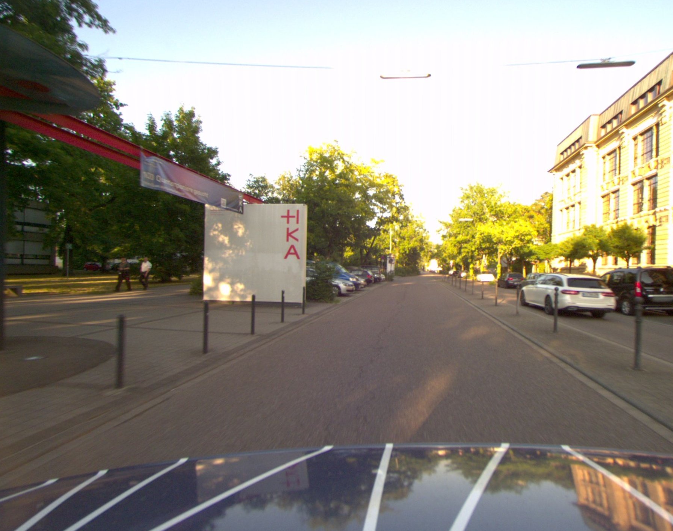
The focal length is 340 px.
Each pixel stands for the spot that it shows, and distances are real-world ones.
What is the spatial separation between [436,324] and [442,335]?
1710mm

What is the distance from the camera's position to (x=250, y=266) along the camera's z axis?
13.9m

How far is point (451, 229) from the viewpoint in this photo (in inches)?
1702

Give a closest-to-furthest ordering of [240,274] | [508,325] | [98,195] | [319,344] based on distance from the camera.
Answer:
1. [319,344]
2. [508,325]
3. [240,274]
4. [98,195]

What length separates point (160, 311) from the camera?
12.5 m

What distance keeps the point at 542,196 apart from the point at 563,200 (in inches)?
1218

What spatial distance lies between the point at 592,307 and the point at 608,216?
37007 mm

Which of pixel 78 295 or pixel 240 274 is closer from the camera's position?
pixel 240 274

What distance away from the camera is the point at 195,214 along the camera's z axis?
2535cm

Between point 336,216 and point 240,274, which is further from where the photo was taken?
point 336,216

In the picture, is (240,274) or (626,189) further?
(626,189)

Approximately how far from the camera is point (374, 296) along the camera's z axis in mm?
20283

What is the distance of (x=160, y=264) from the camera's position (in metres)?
28.8

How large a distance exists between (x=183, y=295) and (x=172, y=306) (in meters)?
4.02

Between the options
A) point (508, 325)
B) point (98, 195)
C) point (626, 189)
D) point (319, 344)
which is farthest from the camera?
point (98, 195)

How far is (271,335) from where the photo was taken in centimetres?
881

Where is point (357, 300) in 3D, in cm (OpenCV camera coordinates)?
(122, 184, 1801)

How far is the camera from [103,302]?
14996 mm

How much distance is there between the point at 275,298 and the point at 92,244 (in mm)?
30499

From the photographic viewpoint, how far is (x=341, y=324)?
34.0ft

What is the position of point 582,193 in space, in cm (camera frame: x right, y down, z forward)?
(3017, -889, 3790)

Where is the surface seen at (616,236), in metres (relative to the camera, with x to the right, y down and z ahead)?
(20.56, -2.11, 22.24)

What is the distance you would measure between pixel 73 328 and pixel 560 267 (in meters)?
50.7
